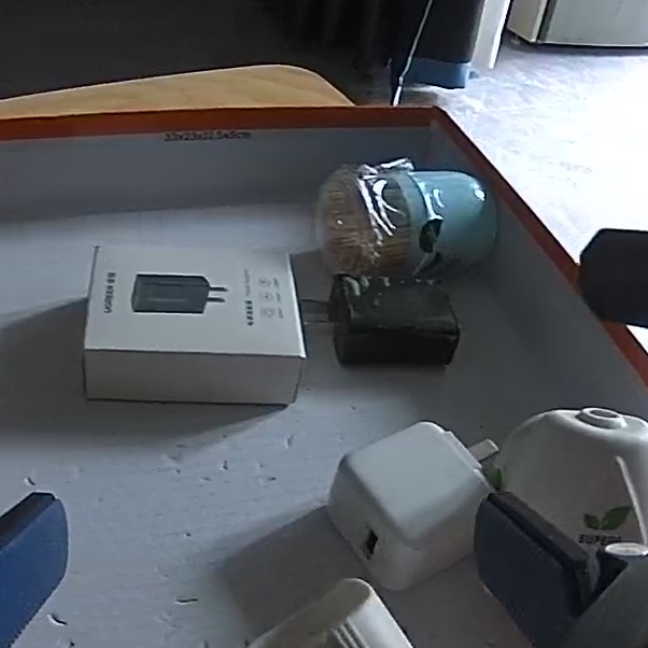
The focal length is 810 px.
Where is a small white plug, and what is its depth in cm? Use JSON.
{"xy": [408, 504], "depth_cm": 23.0}
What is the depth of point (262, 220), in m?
0.371
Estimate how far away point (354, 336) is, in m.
0.299
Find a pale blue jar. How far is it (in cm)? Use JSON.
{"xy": [413, 215], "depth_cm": 32.0}
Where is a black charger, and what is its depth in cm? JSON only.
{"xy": [394, 323], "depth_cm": 30.0}
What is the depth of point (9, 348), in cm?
29.3
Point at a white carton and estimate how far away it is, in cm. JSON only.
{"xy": [195, 332], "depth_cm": 27.4}
